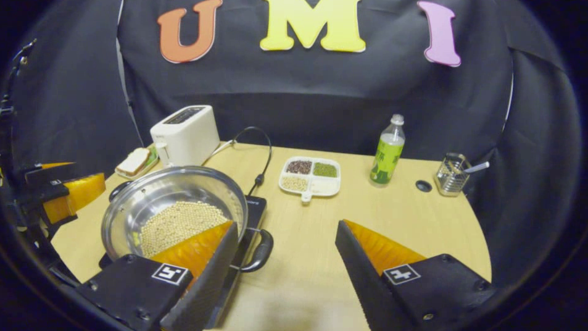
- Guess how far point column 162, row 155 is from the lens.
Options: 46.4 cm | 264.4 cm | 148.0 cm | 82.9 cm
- 46.4 cm
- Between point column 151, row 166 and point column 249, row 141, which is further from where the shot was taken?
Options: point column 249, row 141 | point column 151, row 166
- point column 249, row 141
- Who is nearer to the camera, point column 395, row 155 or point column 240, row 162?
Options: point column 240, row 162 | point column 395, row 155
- point column 395, row 155
